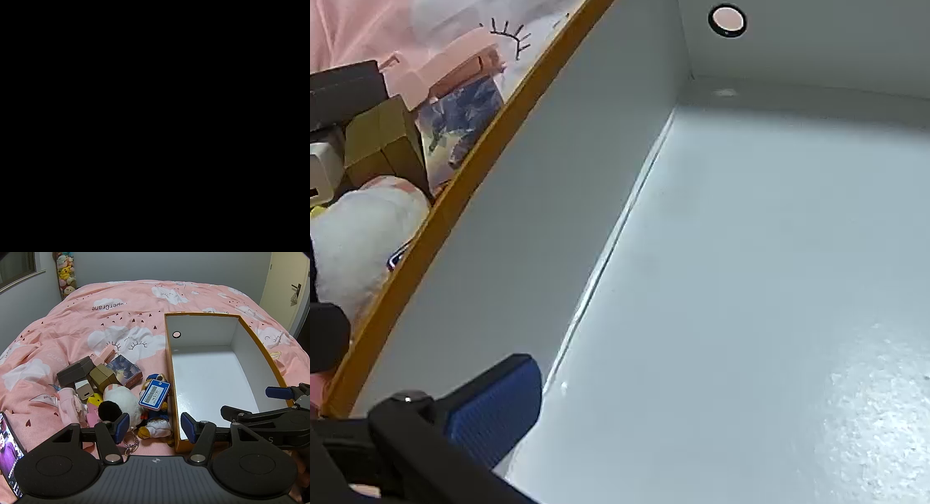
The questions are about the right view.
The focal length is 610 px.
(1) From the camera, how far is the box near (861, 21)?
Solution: 31.0 centimetres
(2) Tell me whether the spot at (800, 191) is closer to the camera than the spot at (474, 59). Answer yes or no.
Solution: yes
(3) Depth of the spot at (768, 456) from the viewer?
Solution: 23.9 centimetres
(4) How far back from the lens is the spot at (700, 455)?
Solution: 24.7 centimetres
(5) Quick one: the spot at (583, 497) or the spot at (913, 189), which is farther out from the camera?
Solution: the spot at (913, 189)
